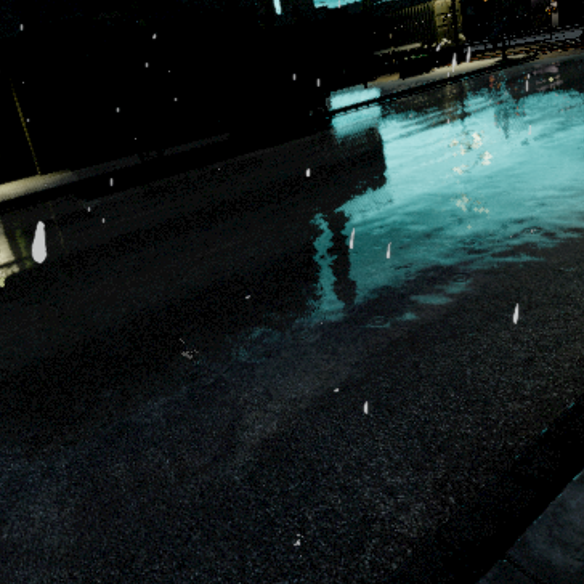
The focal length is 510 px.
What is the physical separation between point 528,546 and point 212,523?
1684 millimetres

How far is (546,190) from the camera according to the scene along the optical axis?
7397mm

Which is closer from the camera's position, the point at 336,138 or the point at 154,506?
the point at 154,506

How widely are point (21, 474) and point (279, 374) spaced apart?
2047 millimetres

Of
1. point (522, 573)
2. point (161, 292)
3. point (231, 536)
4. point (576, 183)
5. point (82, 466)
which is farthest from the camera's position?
point (576, 183)

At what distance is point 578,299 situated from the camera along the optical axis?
15.3 feet

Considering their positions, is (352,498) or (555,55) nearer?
(352,498)

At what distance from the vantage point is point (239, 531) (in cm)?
313

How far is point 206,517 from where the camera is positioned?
3264 mm

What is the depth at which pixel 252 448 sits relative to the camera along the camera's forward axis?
3716 mm

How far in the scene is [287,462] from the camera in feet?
11.6

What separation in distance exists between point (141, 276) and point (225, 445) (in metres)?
4.00

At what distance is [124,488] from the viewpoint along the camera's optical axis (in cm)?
359

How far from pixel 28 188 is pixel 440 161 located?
12.8 meters

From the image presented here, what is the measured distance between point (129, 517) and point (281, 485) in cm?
96

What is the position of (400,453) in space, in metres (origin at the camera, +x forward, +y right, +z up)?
(3.45, 0.67, -0.97)

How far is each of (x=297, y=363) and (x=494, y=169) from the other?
20.3 feet

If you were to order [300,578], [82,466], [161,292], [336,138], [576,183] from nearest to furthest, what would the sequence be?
[300,578] < [82,466] < [161,292] < [576,183] < [336,138]

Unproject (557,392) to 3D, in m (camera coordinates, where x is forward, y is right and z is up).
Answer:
(3.69, 1.78, -0.64)

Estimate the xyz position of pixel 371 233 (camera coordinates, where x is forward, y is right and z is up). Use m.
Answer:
(7.10, 1.09, 0.85)

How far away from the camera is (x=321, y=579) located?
9.19 feet

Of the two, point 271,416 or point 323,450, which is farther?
point 271,416

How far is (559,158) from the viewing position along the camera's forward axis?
876cm
